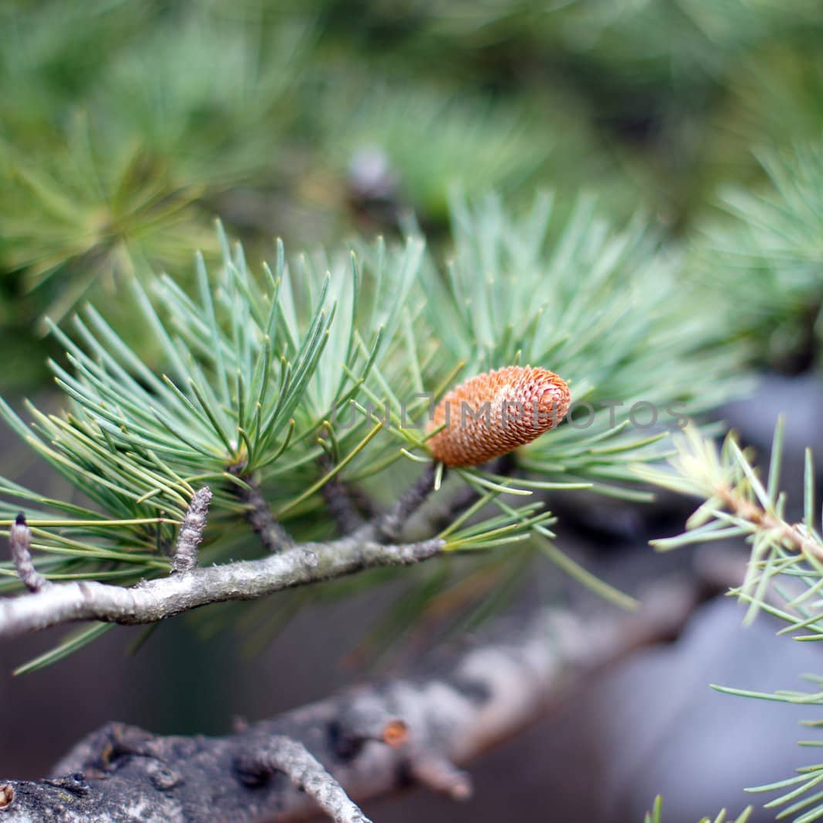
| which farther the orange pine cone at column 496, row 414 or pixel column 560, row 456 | pixel column 560, row 456 |
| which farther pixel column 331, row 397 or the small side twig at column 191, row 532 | pixel column 331, row 397 |
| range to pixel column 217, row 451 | 21 cm |
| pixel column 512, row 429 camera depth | 20 cm |
